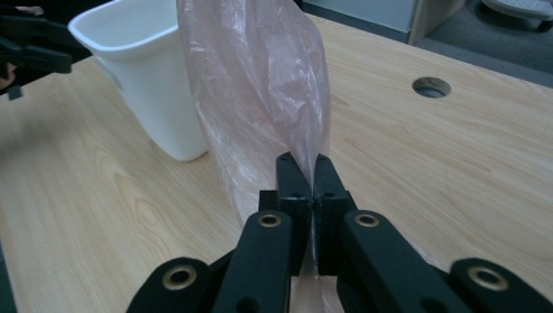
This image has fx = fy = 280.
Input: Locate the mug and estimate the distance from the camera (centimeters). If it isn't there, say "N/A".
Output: N/A
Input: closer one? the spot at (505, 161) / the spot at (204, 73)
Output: spot at (204, 73)
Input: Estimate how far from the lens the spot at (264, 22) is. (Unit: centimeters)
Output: 15.6
